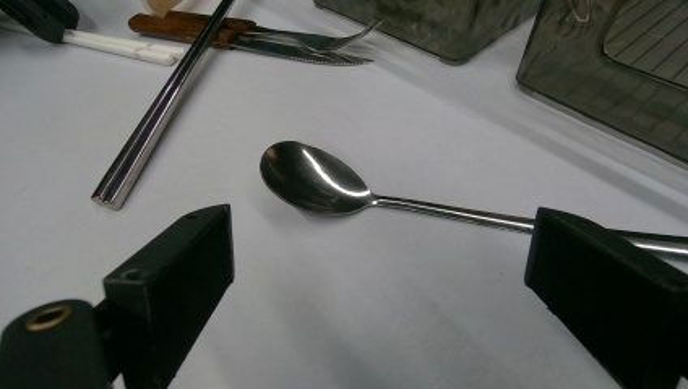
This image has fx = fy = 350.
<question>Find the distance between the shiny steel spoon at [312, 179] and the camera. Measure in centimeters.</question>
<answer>Roughly 15.5 centimeters.</answer>
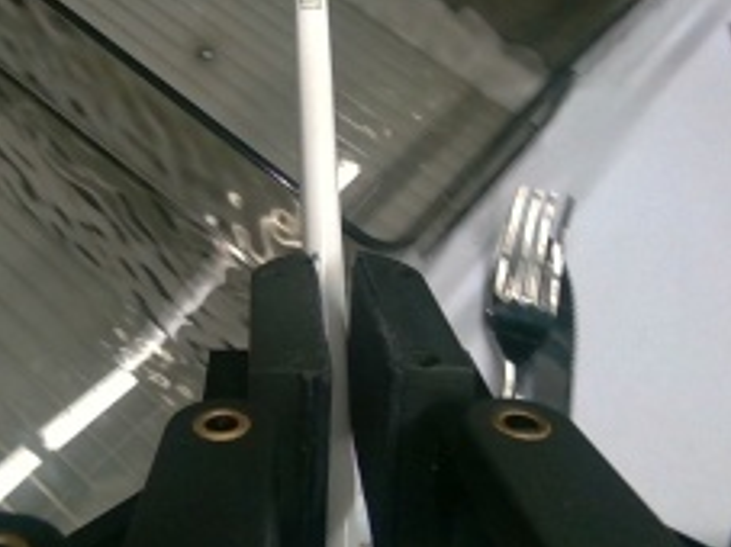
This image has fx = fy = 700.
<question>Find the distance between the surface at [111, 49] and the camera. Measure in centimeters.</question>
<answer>Roughly 18.4 centimeters.</answer>
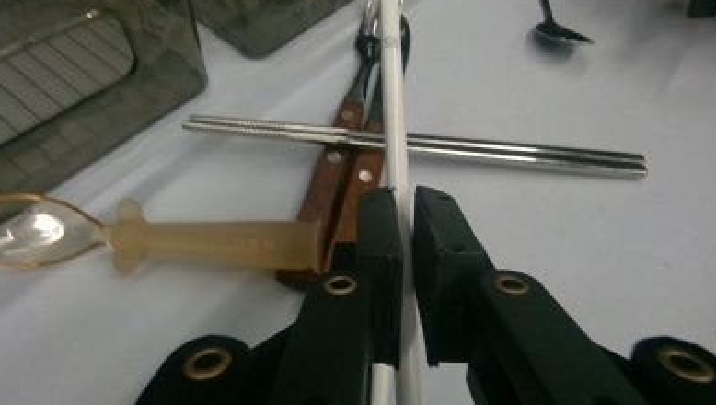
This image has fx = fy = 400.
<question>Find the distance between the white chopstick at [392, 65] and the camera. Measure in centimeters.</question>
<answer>Roughly 14.5 centimeters.</answer>
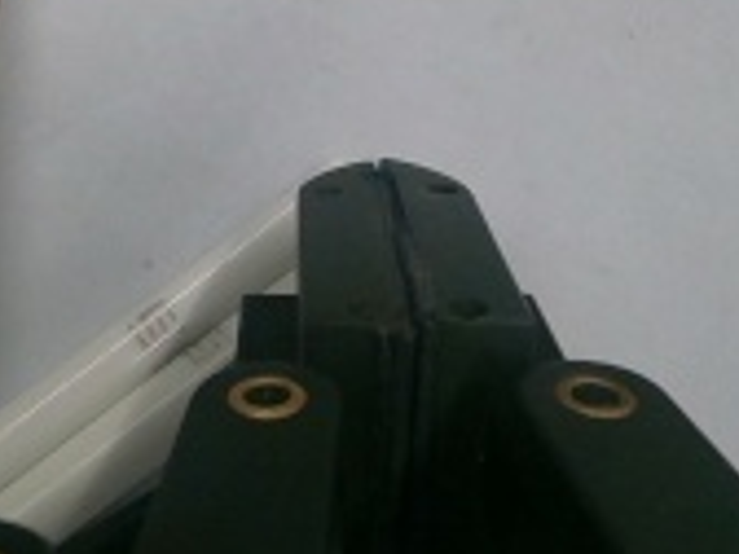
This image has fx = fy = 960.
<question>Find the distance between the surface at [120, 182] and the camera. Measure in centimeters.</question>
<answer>Roughly 12.1 centimeters.</answer>
